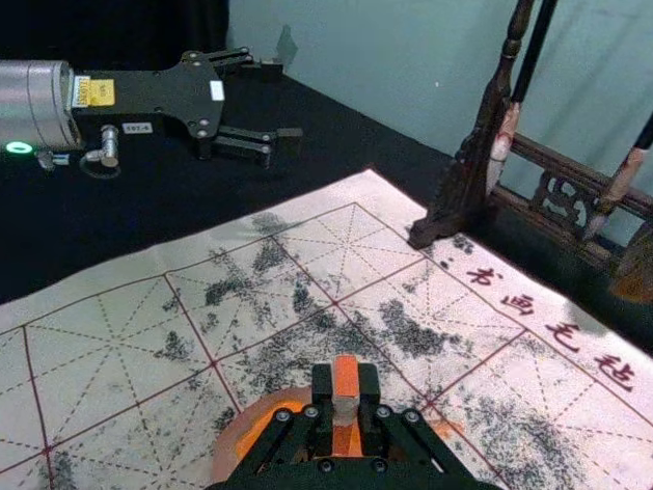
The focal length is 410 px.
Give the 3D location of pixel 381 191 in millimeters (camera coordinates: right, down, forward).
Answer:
(58, -56, 433)

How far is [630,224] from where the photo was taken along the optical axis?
0.35 meters

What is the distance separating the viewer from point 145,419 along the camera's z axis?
237 millimetres

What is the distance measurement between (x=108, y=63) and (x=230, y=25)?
251mm

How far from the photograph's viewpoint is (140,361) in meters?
0.27

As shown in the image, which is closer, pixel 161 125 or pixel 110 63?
pixel 161 125

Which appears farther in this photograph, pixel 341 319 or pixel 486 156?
pixel 486 156

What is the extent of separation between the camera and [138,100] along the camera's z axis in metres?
0.27

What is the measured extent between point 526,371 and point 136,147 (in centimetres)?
46.9

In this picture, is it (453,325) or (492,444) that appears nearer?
(492,444)

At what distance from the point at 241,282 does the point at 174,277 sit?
0.05 meters

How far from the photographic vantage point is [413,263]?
1.144 feet

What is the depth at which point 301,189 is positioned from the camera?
0.43 m

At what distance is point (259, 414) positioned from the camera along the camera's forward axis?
227 mm

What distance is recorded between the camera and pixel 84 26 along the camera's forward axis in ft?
2.37

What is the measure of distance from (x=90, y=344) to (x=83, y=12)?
70.1cm

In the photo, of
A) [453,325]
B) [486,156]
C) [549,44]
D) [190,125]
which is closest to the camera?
[190,125]

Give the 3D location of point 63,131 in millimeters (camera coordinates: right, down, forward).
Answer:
(-166, -72, 255)

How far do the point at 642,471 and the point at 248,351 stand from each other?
23.5 cm

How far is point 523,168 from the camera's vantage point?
415 mm

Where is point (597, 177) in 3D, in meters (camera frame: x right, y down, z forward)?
(0.171, -0.043, 0.257)

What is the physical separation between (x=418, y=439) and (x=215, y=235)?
279 millimetres

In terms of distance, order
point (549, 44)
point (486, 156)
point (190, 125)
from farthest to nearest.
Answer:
point (549, 44) > point (486, 156) > point (190, 125)
